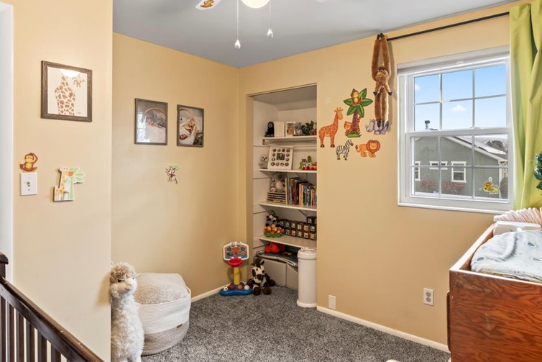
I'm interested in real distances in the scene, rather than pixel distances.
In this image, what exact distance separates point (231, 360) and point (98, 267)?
108cm

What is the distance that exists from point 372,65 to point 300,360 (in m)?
2.24

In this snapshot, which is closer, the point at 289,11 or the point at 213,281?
the point at 289,11

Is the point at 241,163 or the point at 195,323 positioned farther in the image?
the point at 241,163

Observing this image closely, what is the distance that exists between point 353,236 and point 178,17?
220cm

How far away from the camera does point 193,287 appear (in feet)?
11.0

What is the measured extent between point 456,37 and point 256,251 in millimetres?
2869

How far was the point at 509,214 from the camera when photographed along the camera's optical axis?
1.92 m

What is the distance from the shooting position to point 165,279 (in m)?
2.71

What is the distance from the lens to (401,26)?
248 cm

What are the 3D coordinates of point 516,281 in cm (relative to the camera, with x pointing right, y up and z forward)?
(75, -30, 100)

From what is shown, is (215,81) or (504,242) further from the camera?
(215,81)

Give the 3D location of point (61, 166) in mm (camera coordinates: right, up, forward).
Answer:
(-1139, 83, 1874)

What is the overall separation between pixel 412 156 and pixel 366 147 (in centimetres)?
37

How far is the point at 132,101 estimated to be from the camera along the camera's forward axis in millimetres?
2852

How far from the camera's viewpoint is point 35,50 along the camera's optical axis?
69.1 inches

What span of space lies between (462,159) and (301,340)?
5.99ft

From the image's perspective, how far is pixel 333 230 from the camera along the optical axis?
301cm

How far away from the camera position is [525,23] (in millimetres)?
1916

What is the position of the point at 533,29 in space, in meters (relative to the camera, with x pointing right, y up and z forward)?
(1.58, 0.91, 1.89)

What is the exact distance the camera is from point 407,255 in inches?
101

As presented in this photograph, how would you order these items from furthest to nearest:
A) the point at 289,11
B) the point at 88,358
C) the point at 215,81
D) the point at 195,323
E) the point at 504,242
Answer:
the point at 215,81 → the point at 195,323 → the point at 289,11 → the point at 504,242 → the point at 88,358

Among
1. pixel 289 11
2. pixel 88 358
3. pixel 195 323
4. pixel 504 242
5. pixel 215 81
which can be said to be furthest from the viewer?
pixel 215 81
